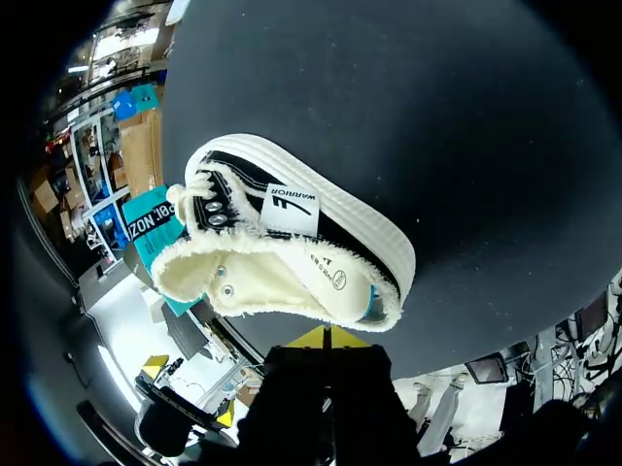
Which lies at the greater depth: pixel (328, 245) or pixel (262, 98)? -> Pixel (262, 98).
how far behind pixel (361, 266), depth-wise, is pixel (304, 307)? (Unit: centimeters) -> Approx. 3.0 centimeters.
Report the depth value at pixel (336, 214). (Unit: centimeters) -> Approx. 12.9 centimeters.
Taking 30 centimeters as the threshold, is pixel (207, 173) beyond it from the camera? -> No.
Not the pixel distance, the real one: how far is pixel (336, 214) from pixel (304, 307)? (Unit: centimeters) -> Approx. 7.1 centimeters.
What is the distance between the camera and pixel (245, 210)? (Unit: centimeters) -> Approx. 11.8 centimeters.
